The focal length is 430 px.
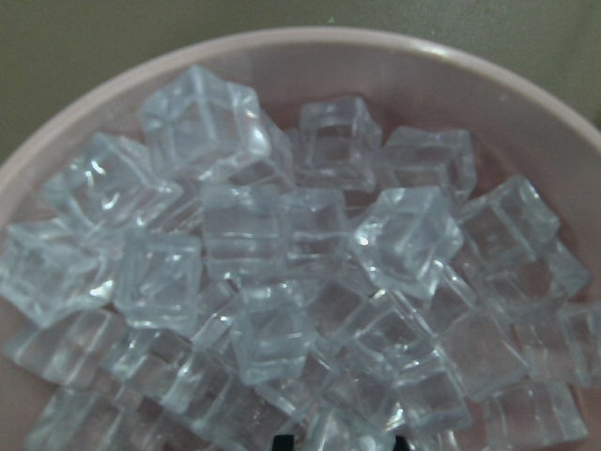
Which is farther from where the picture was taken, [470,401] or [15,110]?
[15,110]

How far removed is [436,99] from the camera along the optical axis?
116mm

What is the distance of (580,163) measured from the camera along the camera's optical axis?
0.11m

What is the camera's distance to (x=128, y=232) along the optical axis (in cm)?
13.7

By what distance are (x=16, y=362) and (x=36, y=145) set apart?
7.3 centimetres

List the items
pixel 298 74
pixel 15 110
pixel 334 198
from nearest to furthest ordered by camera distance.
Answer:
pixel 298 74 → pixel 334 198 → pixel 15 110

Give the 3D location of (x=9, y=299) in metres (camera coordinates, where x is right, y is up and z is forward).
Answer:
(-0.083, -0.021, 0.123)

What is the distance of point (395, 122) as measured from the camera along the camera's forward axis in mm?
131

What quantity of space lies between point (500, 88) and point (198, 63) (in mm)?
73

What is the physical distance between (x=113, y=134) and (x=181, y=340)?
7.0 centimetres

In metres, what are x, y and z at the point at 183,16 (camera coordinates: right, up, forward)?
(-0.054, 0.094, 0.197)

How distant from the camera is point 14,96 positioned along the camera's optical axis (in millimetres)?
197

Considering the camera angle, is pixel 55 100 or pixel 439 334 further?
pixel 55 100

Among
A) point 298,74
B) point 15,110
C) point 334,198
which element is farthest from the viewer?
point 15,110

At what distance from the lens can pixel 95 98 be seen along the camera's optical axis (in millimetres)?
102

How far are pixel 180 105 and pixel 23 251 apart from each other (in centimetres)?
6.1

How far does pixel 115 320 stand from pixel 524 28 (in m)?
0.21

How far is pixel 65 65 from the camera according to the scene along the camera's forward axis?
197 millimetres

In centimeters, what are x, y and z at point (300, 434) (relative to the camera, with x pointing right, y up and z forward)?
(-0.1, -7.2, 14.9)

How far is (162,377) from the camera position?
0.14 meters

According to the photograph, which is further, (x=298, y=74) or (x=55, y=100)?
(x=55, y=100)

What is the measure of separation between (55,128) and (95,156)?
0.02 metres

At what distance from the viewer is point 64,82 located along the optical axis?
19.7cm
